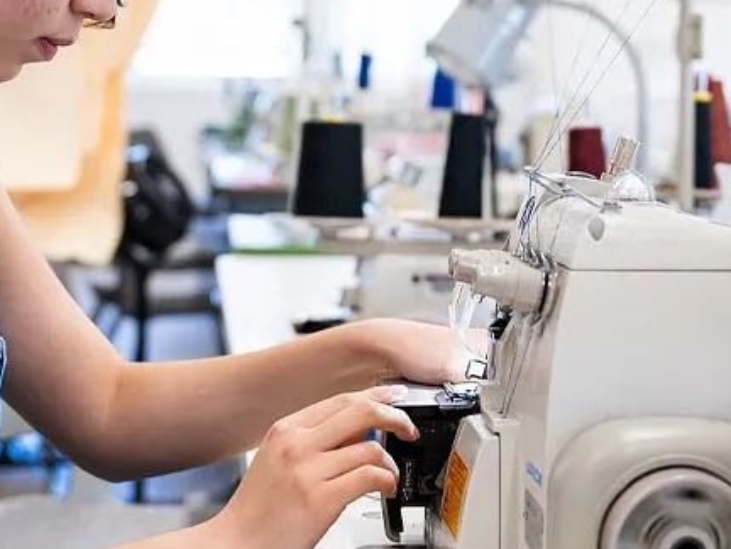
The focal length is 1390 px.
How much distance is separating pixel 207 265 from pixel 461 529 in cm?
357

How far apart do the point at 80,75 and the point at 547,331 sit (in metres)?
1.87

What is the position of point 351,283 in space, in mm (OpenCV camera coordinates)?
(-25, 15, 2368)

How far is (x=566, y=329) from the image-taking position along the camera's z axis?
0.87m

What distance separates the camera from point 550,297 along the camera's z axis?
0.89 m

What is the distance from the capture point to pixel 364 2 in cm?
691

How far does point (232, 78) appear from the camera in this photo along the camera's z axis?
7.00 metres

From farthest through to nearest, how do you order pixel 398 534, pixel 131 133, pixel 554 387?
pixel 131 133 > pixel 398 534 > pixel 554 387

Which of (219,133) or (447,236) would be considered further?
(219,133)

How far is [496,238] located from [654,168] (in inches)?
61.2

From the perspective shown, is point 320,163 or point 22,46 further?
point 320,163

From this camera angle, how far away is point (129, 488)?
3.39m

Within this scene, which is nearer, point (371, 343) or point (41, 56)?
point (41, 56)

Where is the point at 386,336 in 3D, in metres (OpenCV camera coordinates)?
(0.02, 0.05, 1.21)

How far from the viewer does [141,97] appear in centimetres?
739

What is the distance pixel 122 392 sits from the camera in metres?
1.29

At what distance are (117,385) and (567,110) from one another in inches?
20.0

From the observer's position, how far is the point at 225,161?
16.8 feet

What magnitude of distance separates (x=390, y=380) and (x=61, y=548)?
704mm

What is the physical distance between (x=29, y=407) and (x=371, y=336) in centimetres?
33

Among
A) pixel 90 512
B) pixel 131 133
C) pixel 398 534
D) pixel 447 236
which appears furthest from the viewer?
pixel 131 133

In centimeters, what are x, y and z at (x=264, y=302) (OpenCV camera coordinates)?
(-18, 5, 242)

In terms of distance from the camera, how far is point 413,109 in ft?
11.2
